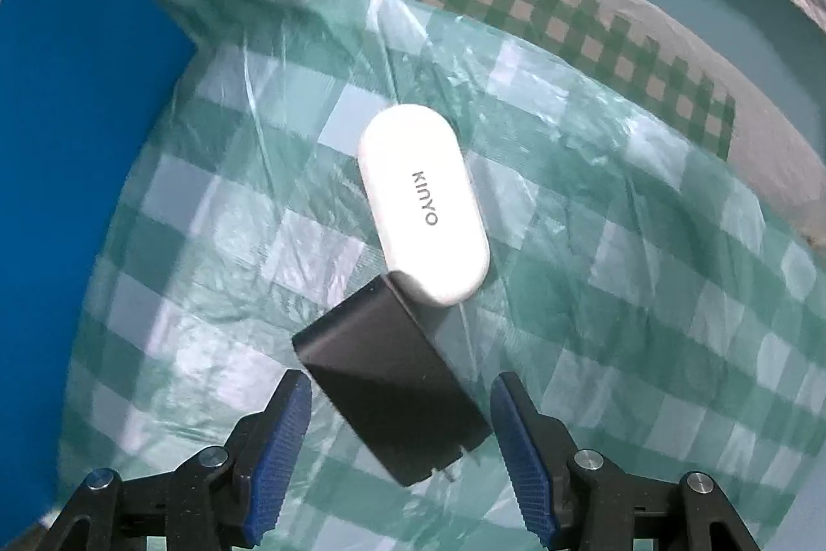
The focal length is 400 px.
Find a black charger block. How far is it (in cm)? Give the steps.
Pixel: (392, 387)
Edge pixels: (345, 420), (438, 353)
Size in pixels = √((438 - 345)² + (420 - 353)²) = 115 px
Physical size ≈ 3.6 cm
Distance = focal length · physical size / size in pixels = 400 · 3.6 / 115 = 12.5 cm
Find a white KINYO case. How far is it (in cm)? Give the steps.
Pixel: (426, 206)
Edge pixels: (395, 105), (452, 306)
Size in pixels = √((452 - 395)² + (306 - 105)²) = 209 px
Physical size ≈ 7.4 cm
Distance = focal length · physical size / size in pixels = 400 · 7.4 / 209 = 14.2 cm
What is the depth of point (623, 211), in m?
0.159
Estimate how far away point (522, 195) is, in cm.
16.0
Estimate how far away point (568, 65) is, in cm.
15.6
